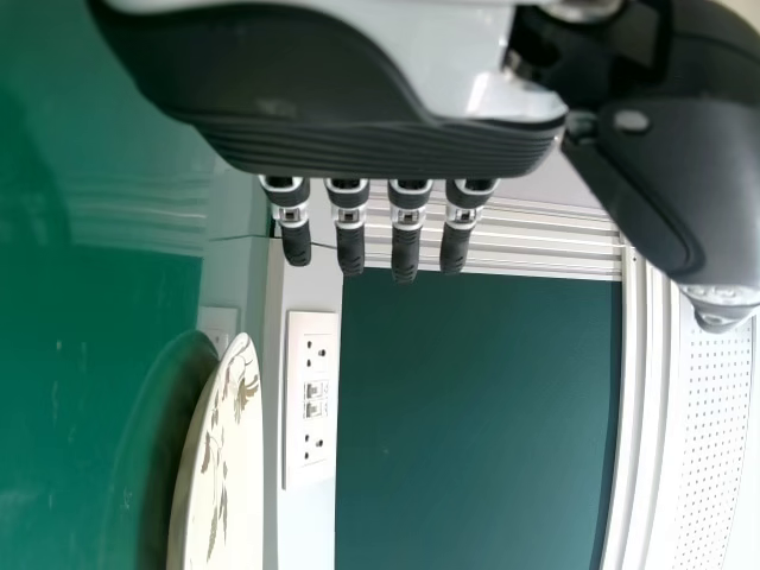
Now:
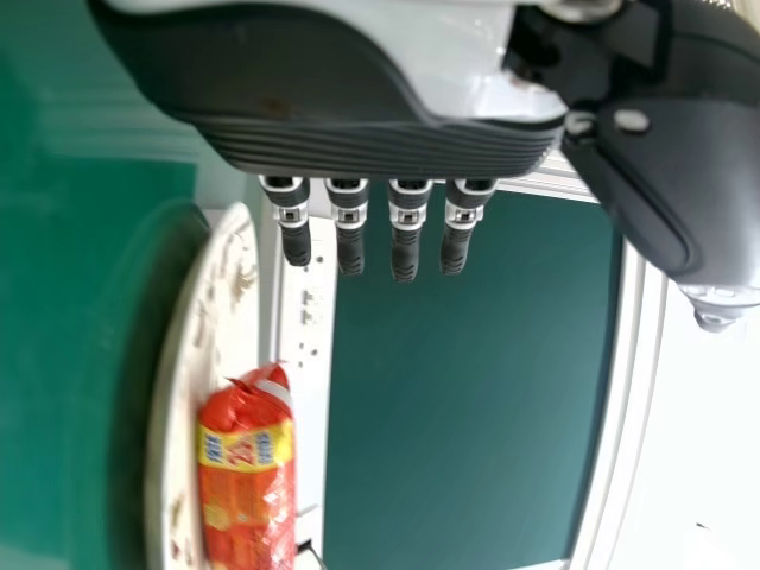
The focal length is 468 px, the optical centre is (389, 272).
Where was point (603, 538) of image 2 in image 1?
out of view
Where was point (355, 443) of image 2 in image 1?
[363, 526]
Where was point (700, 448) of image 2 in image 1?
[711, 507]
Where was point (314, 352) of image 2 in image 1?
[319, 442]
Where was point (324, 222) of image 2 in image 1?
[326, 316]
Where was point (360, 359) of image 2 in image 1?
[365, 445]
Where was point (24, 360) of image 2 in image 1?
[64, 547]
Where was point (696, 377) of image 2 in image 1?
[703, 438]
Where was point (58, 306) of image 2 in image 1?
[86, 494]
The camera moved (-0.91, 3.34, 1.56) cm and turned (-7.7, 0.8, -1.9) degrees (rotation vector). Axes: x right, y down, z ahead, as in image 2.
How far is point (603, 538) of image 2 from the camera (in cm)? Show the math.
Same point in image 1: out of view, so can't triangulate
Estimated depth ≈ 71.2 cm
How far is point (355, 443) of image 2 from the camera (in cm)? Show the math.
Same point in image 1: (363, 526)
Lens distortion: too large to triangulate
Estimated depth ≈ 58.8 cm
